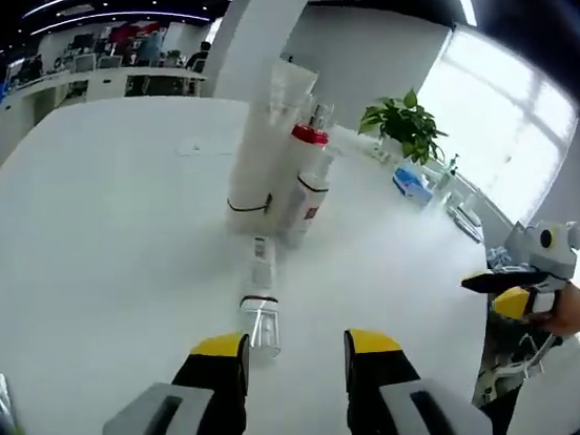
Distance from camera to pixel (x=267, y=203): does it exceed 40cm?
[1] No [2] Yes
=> [1] No
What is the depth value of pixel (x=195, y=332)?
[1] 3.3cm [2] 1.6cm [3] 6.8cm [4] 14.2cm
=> [4] 14.2cm
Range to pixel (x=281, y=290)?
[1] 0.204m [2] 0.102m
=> [1] 0.204m
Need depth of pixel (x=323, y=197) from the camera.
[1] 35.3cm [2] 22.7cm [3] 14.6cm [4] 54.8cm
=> [2] 22.7cm
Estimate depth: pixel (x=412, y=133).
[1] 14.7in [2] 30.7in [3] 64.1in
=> [2] 30.7in
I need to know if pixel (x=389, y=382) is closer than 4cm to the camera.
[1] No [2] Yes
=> [1] No
